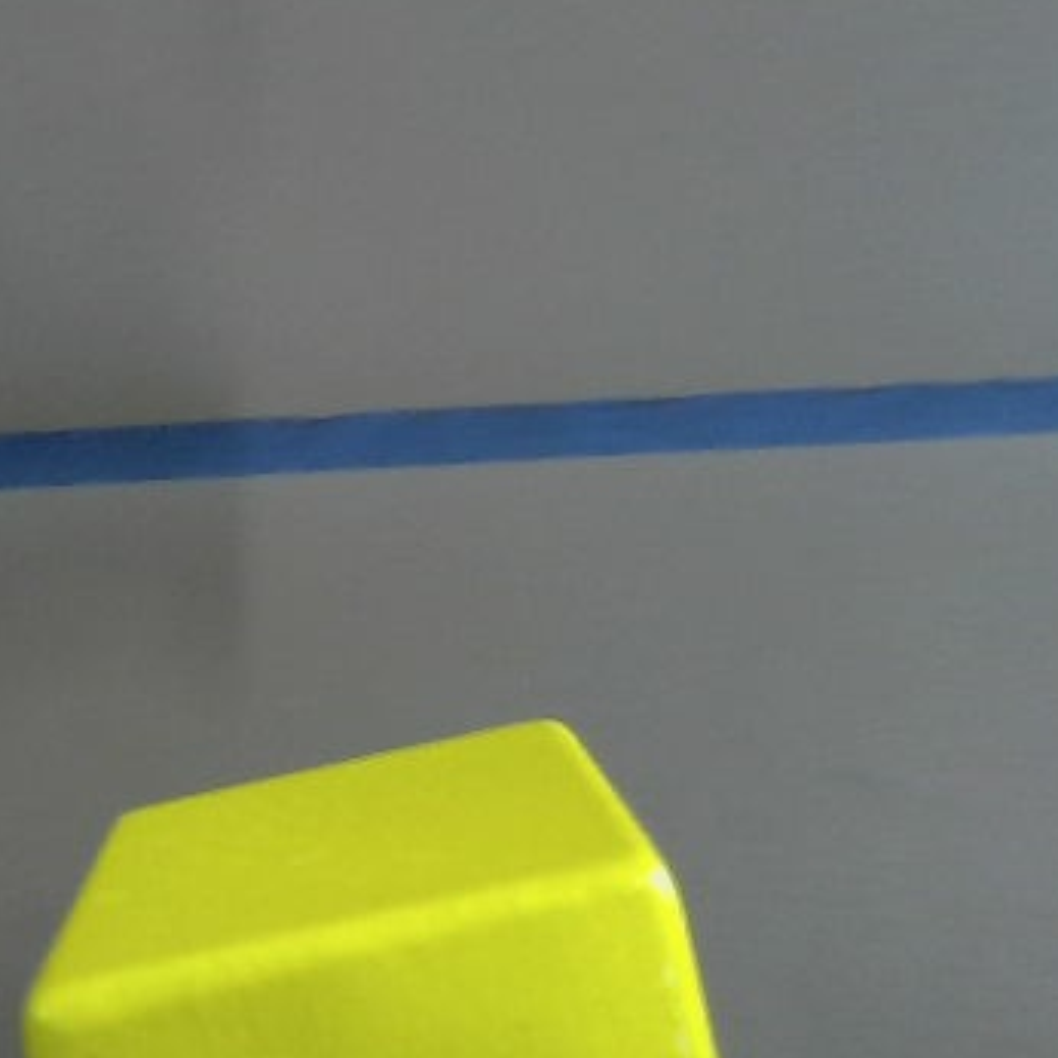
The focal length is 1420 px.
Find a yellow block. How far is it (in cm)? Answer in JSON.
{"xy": [429, 937], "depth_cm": 11.6}
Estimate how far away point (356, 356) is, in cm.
24.4
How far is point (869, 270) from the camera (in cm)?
24.2
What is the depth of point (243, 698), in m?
0.245
